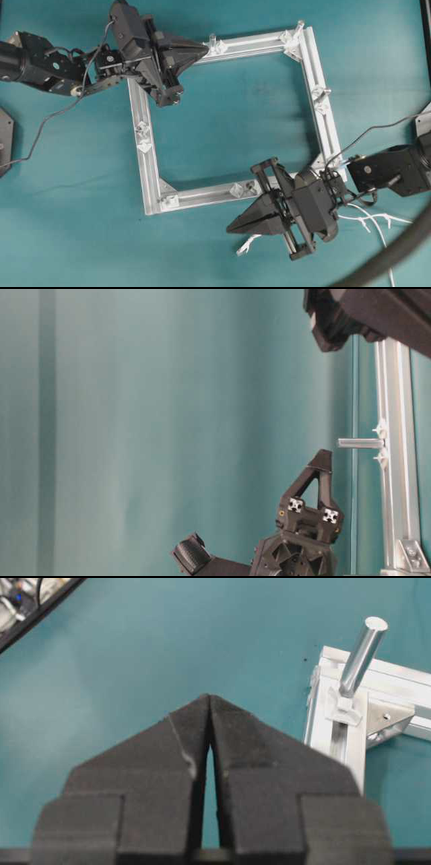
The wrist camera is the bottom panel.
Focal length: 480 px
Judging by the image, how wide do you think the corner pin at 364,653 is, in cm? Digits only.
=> 1.1
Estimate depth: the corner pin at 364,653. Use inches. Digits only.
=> 9.5
